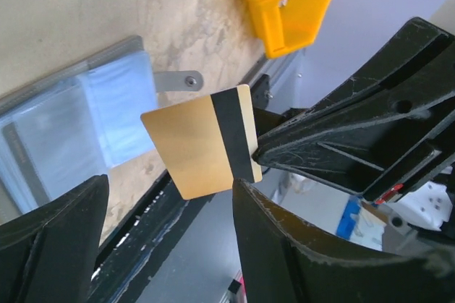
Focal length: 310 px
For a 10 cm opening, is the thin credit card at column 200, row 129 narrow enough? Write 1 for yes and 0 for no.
1
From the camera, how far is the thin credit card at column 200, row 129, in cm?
16.0 cm
